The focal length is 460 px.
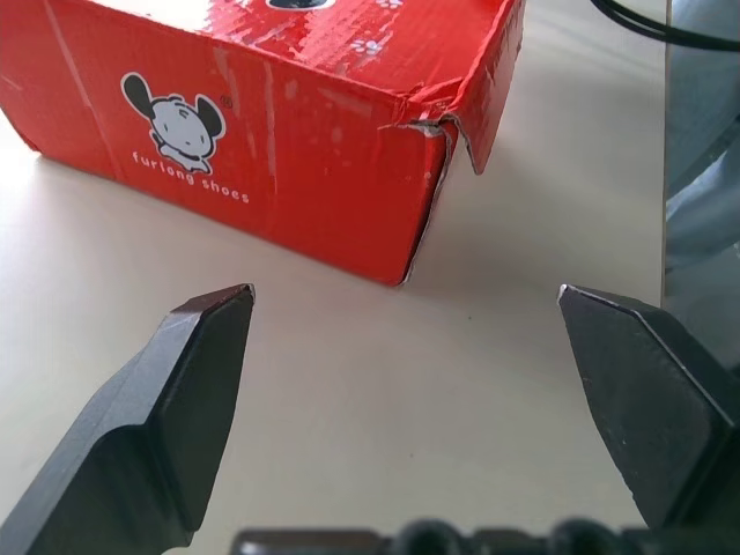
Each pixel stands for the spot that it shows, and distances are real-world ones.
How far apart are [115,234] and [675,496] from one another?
0.207m

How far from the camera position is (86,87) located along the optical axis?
17.0cm

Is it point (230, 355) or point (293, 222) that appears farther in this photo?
point (293, 222)

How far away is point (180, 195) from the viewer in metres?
0.200

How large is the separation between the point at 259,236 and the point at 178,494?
144 millimetres

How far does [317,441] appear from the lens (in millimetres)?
148

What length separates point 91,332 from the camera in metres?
0.167

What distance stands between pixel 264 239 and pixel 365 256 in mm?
49

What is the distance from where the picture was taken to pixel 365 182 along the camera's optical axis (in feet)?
0.501

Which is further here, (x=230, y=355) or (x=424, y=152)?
(x=424, y=152)

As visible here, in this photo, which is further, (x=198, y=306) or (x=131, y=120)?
(x=131, y=120)

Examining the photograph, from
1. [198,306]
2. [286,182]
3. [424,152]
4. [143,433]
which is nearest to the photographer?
[143,433]

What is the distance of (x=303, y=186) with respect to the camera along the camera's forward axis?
16.6cm

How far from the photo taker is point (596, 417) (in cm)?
8.9

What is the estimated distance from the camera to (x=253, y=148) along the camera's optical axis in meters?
0.161

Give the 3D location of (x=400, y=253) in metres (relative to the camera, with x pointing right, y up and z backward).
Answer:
(0.012, 0.010, -0.173)

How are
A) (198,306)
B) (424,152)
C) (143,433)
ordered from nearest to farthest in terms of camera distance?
1. (143,433)
2. (198,306)
3. (424,152)

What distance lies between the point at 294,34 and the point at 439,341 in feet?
0.385

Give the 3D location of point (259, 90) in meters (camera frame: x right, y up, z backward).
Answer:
(-0.034, 0.059, -0.141)

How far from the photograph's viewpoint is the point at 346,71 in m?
0.133

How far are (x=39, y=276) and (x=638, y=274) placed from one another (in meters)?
0.256

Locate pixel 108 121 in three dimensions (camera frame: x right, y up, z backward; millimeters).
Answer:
(-103, 63, -180)

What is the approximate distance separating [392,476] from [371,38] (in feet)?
0.464
